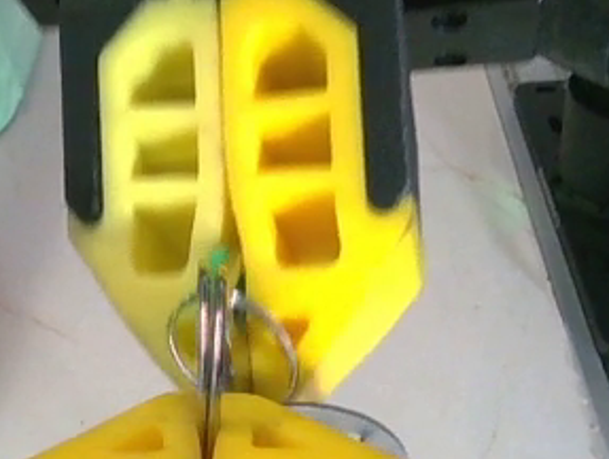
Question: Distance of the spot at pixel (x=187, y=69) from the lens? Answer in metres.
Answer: Depth: 0.121 m.

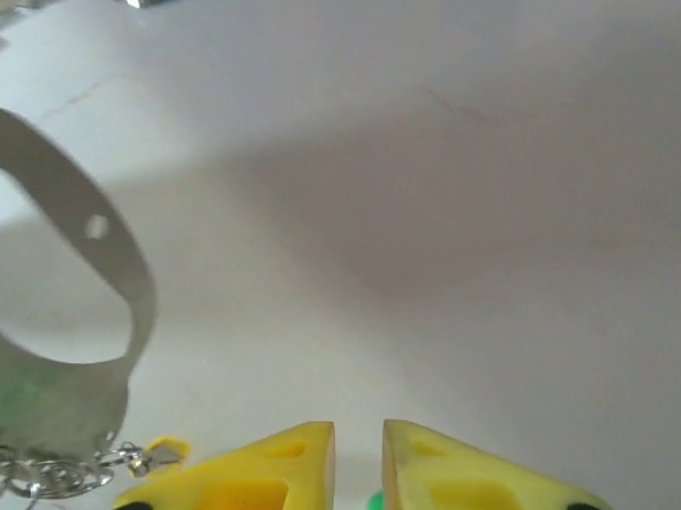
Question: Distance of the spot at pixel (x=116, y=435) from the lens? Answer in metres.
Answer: Depth: 0.290 m.

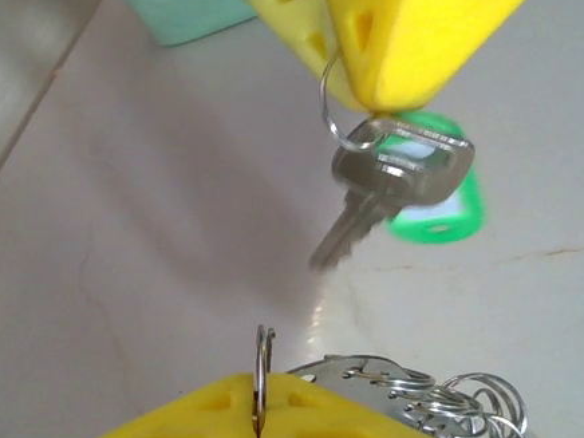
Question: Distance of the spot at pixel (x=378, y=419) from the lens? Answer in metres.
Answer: Depth: 0.075 m.

